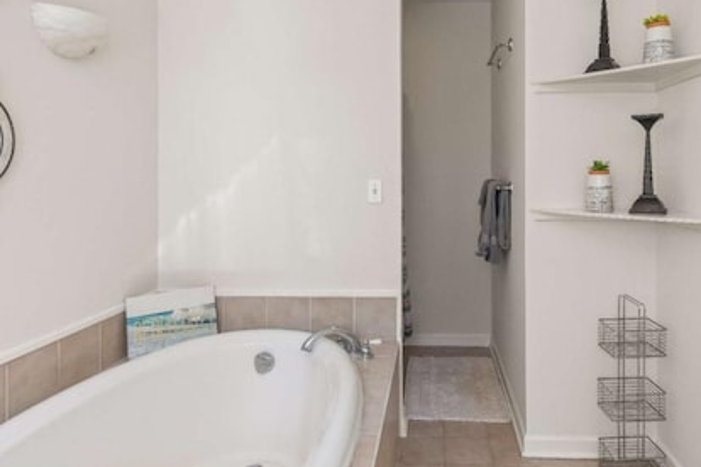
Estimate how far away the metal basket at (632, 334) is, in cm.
206.2
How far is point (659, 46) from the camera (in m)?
1.833
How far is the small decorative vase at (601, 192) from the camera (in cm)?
195.4
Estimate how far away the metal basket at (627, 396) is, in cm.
205.1
